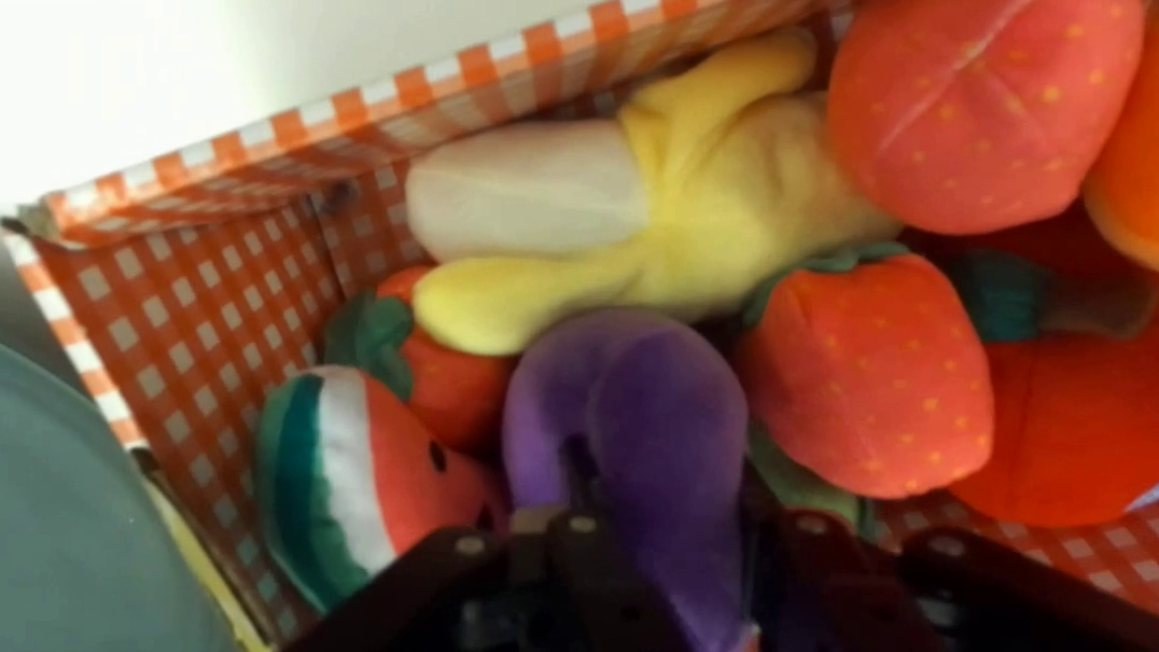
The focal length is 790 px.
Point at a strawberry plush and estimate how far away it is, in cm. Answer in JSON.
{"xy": [869, 377], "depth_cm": 18.0}
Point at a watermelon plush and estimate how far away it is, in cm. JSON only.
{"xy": [358, 473], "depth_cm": 17.2}
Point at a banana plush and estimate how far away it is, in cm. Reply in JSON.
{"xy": [725, 205], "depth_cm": 18.6}
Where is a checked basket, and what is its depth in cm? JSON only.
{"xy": [282, 135], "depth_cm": 13.1}
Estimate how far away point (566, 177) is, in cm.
18.3
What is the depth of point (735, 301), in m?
0.197
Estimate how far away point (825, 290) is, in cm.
18.5
